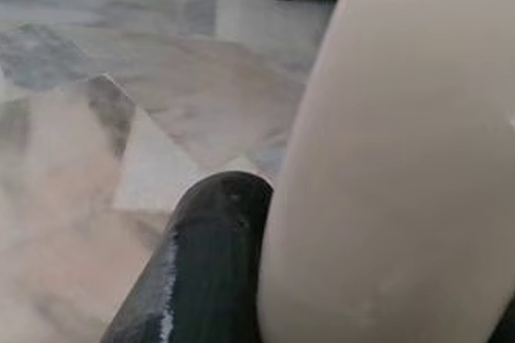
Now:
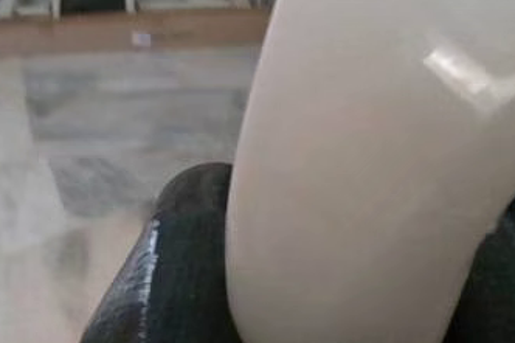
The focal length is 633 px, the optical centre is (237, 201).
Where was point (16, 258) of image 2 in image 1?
out of view
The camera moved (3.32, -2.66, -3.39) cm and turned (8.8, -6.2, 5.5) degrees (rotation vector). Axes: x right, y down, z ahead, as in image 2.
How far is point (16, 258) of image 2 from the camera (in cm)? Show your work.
In image 1: out of view, so can't triangulate
Depth by eye: about 120.1 cm
